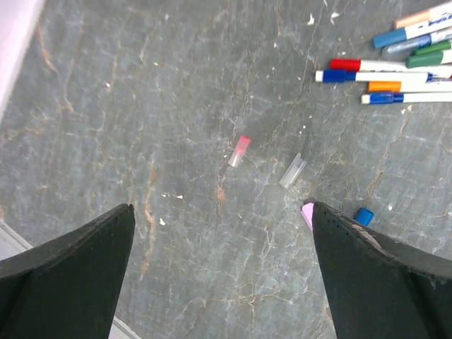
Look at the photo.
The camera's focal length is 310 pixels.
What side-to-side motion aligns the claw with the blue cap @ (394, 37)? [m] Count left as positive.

-0.175

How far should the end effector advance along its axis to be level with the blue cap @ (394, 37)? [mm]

218

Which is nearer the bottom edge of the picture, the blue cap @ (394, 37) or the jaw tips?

the jaw tips

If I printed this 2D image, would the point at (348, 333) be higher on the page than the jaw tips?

no

